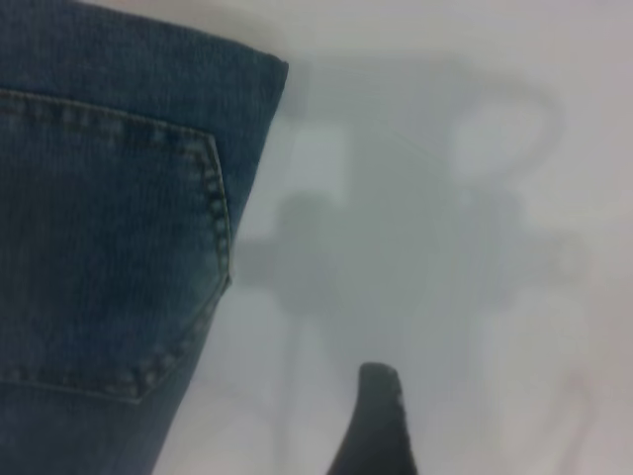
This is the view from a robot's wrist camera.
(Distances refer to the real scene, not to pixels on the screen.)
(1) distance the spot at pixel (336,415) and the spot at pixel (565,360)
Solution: Approximately 12 cm.
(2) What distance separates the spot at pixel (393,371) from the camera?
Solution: I'd say 30 cm.
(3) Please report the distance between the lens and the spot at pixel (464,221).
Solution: Depth: 29 cm.
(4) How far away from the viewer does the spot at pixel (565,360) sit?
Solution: Around 31 cm.
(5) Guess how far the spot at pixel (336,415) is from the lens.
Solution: Roughly 30 cm.
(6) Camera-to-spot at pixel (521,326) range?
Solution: Looks like 30 cm.
